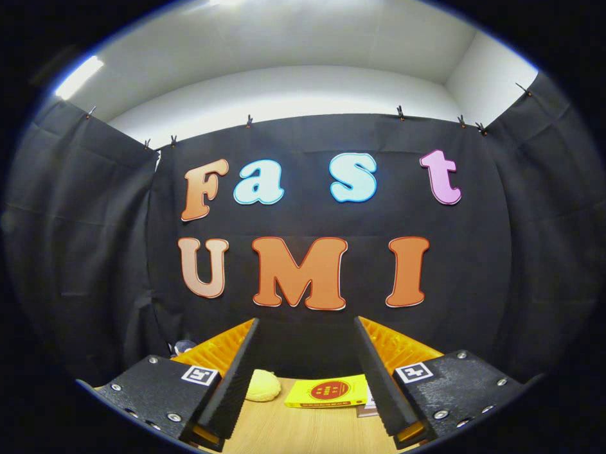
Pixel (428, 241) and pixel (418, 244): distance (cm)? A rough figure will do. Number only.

5

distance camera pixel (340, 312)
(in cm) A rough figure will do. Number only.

76

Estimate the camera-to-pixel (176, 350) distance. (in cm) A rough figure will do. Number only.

55

